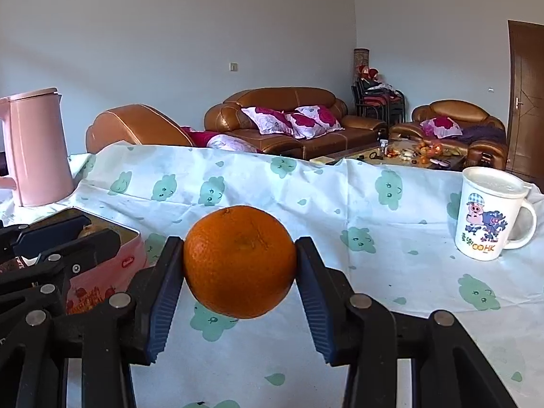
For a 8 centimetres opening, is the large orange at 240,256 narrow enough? yes
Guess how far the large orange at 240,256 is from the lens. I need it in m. Roughly 0.100 metres.
